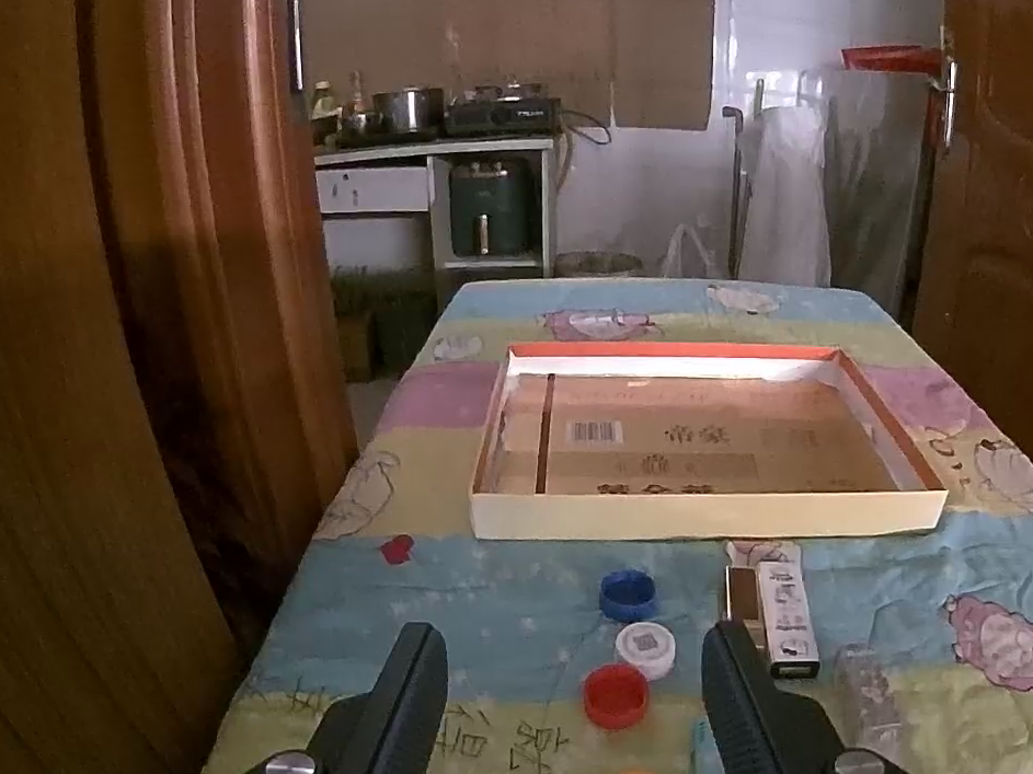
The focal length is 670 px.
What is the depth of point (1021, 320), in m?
0.843
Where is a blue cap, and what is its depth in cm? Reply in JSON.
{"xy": [628, 593], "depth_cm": 35.1}
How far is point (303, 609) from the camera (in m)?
0.340
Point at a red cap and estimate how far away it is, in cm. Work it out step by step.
Location: (617, 695)
Edges: (582, 702), (650, 691)
Size in pixels = sqrt((650 - 582)^2 + (702 - 691)^2) = 69 px
True size ≈ 3.1 cm
Distance from the camera = focal length * true size / size in pixels = 670 * 3.1 / 69 = 30.1 cm
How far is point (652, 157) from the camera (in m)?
2.090
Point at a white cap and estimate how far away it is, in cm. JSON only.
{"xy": [647, 646], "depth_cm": 31.4}
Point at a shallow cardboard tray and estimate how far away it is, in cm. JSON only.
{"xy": [706, 515], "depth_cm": 38.6}
